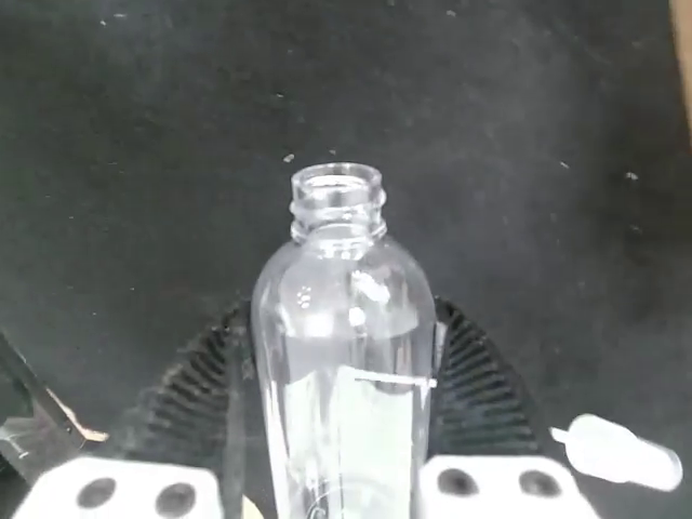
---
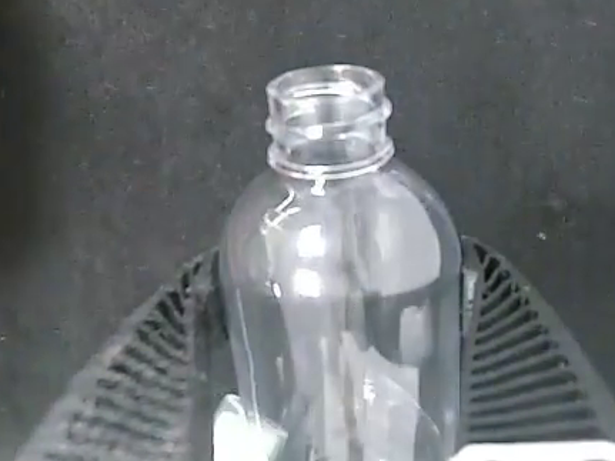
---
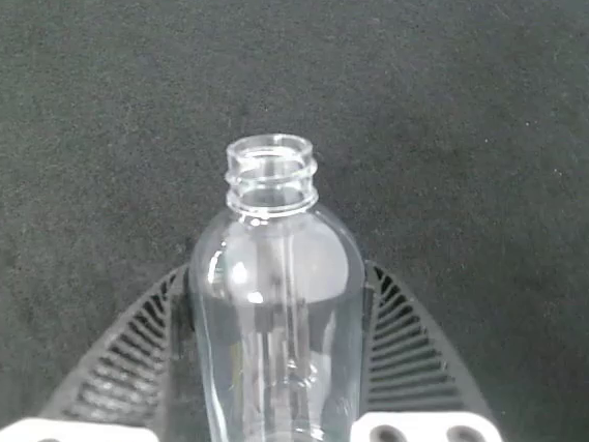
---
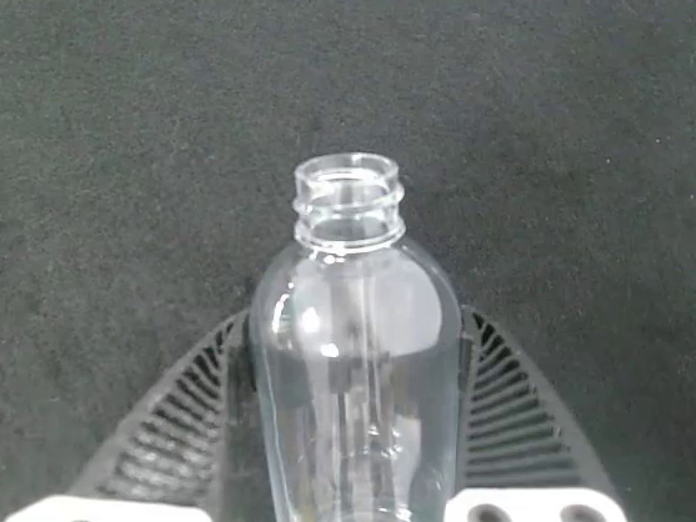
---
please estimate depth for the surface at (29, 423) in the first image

Around 21.6 cm.

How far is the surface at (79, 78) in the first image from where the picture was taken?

Around 15.5 cm.

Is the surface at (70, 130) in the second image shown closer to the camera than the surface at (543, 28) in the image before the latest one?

Yes.

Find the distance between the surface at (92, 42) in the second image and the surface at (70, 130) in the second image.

Around 2.7 cm.

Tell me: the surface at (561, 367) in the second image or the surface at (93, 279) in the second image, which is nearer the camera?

The surface at (561, 367) in the second image.

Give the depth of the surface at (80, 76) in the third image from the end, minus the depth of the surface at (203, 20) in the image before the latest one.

-5.7 cm.

